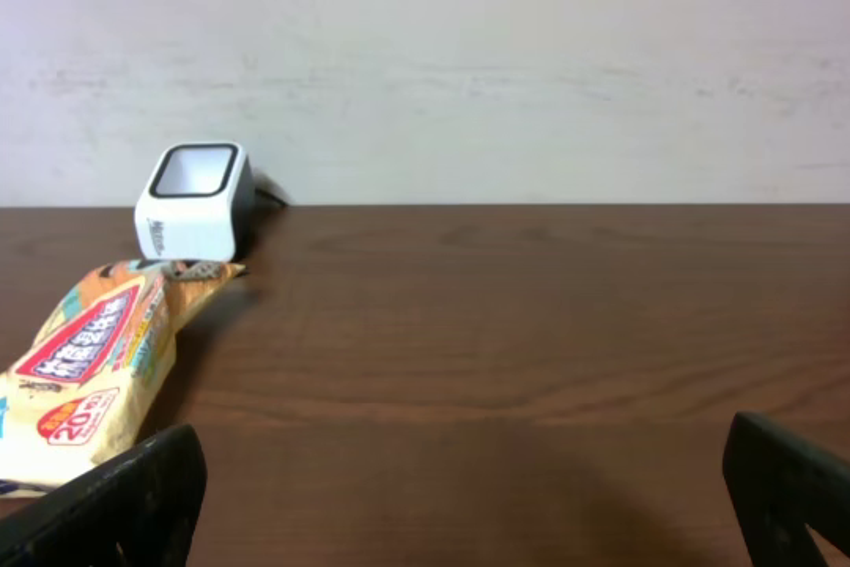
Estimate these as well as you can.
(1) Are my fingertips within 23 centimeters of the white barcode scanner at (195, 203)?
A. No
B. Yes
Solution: A.
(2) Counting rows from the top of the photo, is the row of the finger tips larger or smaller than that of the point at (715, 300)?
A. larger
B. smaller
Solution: A.
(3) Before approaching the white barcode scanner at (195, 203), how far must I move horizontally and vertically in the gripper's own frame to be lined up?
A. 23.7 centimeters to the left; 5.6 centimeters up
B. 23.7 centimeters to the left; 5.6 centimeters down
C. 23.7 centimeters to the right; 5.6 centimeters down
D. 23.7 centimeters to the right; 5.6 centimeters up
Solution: B.
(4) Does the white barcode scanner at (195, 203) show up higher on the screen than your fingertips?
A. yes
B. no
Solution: A.
